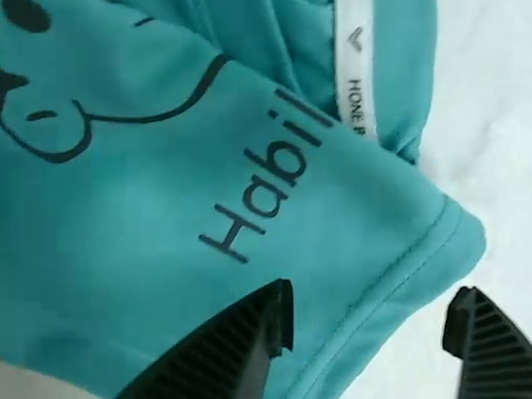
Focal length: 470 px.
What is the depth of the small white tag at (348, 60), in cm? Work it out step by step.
Actual size ≈ 1.1 cm
Edge pixels: (335, 61), (372, 60)
Size in the image = √((372 - 335)² + (61 - 60)²) = 37 px
Depth = focal length × actual size / size in the image = 470 × 1.1 / 37 = 14.0 cm
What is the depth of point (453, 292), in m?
0.183
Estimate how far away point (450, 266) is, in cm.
16.6
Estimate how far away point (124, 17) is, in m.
0.140
